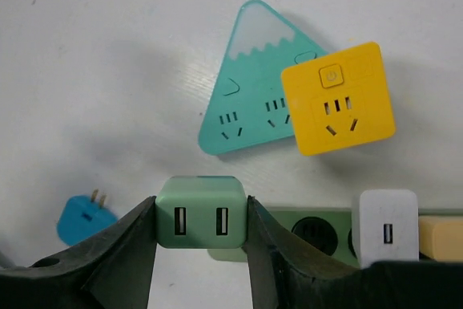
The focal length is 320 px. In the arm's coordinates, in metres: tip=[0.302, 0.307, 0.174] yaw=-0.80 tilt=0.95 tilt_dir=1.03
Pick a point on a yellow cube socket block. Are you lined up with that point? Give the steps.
Yellow cube socket block: pixel (337, 96)
Spot straight below the gripper: (201, 206)
Gap right in the picture ≈ 0.061 m
Gap up in the picture ≈ 0.063 m
Picture right, in the arm's axes = (cos(yaw), sin(yaw)) = (cos(-0.80), sin(-0.80)) = (0.697, -0.717)
Picture up, in the arm's axes = (-sin(yaw), cos(yaw)) = (0.717, 0.697)
Move = gap right × picture right + gap up × picture up = 0.061 × (0.697, -0.717) + 0.063 × (0.717, 0.697) = (0.088, 0.000) m
Goal = tip + move = (0.302, 0.307) + (0.088, 0.000) = (0.390, 0.307) m
Length of the move = √(0.088² + 0.000²) = 0.088 m
Lined up (within 0.02 m)? 0.088 ≥ 0.02, so no
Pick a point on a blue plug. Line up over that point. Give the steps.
Blue plug: pixel (84, 217)
Spot straight below the gripper: (201, 206)
Gap right in the picture ≈ -0.201 m
Gap up in the picture ≈ -0.031 m
Picture right, in the arm's axes = (cos(yaw), sin(yaw)) = (cos(-0.80), sin(-0.80)) = (0.697, -0.717)
Picture up, in the arm's axes = (-sin(yaw), cos(yaw)) = (0.717, 0.697)
Move = gap right × picture right + gap up × picture up = -0.201 × (0.697, -0.717) + (-0.031) × (0.717, 0.697) = (-0.162, 0.123) m
Goal = tip + move = (0.302, 0.307) + (-0.162, 0.123) = (0.140, 0.430) m
Length of the move = √((-0.162)² + 0.123²) = 0.203 m
Lined up before moving (within 0.02 m)? 0.203 ≥ 0.02, so no
